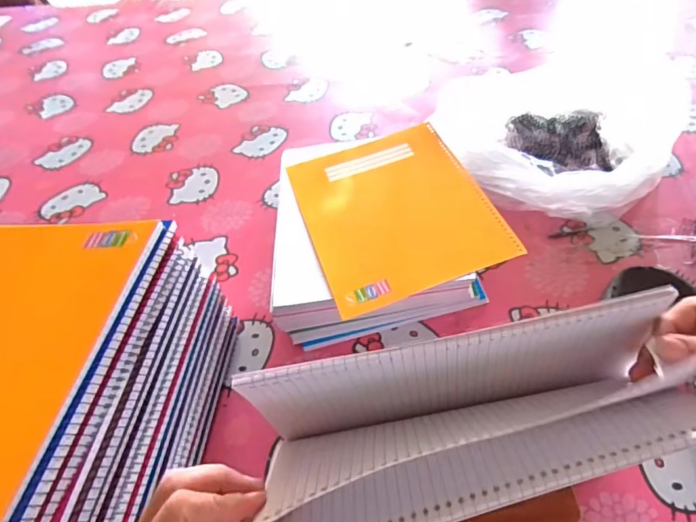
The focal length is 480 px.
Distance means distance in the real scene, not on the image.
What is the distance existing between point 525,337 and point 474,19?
89.1cm

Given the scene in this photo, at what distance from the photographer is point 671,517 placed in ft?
1.165

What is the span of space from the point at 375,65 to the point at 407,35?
0.465 ft

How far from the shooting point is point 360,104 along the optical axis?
792 mm

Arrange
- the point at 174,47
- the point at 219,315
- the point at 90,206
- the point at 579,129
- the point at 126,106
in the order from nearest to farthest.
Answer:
the point at 219,315
the point at 579,129
the point at 90,206
the point at 126,106
the point at 174,47

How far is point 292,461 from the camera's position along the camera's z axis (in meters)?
0.307

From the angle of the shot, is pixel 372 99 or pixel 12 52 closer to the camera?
pixel 372 99

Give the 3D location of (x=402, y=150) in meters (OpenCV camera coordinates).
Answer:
(0.072, -0.140, 0.602)

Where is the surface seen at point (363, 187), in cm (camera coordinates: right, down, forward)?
(2.1, -8.7, 56.7)

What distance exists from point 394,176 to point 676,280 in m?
0.323

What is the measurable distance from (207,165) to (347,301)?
1.289 feet

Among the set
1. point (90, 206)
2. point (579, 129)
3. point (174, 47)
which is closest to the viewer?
point (579, 129)

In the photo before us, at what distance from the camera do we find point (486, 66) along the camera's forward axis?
81.6cm

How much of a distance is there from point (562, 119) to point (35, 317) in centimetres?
70.9

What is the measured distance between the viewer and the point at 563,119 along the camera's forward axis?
2.221ft

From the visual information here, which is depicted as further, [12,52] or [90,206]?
[12,52]

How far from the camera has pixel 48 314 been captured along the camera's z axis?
1.883 feet

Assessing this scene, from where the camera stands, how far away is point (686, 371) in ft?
0.779

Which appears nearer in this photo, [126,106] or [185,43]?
[126,106]

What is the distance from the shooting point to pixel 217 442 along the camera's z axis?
18.42 inches

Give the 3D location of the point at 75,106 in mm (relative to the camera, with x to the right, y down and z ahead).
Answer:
(-479, -277, 930)

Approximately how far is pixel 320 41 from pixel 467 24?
0.974 feet

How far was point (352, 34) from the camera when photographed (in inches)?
38.46
